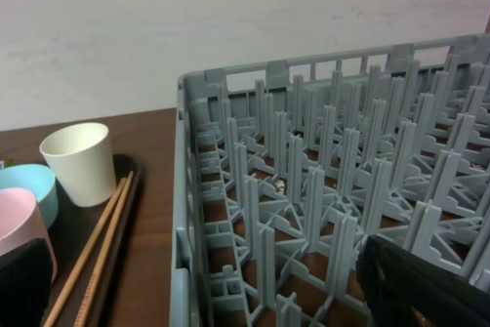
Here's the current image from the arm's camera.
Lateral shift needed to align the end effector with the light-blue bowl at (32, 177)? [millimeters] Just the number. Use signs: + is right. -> -207
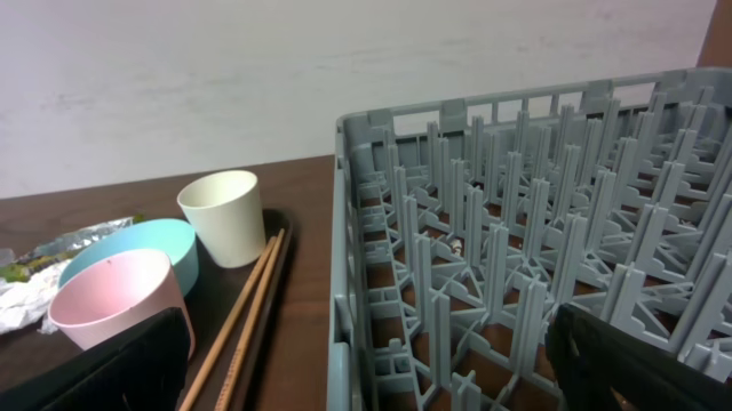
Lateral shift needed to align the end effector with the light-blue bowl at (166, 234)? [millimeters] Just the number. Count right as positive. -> -207
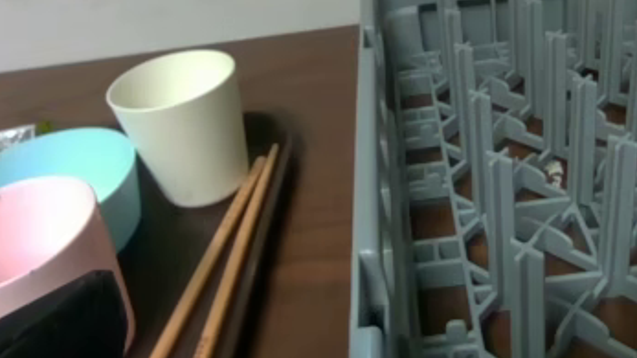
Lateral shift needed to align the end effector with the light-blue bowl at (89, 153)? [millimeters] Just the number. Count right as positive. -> -207
